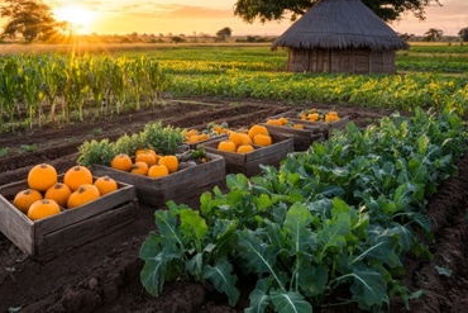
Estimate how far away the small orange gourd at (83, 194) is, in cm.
425.4
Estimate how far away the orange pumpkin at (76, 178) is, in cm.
462.5
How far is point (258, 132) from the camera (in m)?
7.37
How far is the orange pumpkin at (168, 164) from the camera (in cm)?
544.5
